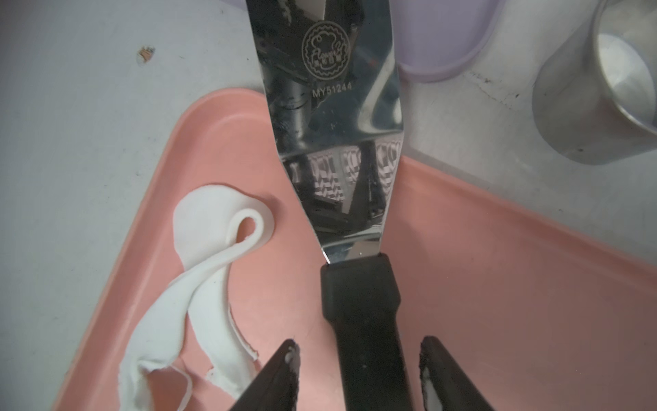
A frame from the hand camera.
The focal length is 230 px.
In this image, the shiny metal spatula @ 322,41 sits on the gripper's left.
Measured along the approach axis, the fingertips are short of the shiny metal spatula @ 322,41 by 49 millimeters.
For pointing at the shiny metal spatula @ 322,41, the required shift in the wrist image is up.
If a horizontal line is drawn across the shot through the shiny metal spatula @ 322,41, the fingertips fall below it.
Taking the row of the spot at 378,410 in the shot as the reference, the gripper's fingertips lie above it.
